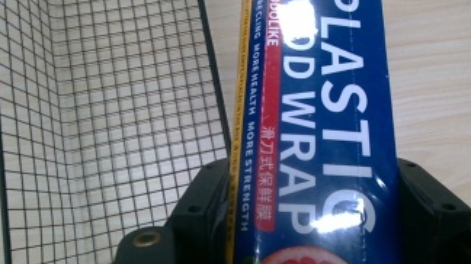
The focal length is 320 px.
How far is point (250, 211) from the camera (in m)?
0.08
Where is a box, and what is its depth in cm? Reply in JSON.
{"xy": [314, 258], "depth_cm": 7.5}
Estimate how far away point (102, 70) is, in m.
0.29
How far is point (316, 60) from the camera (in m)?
0.09
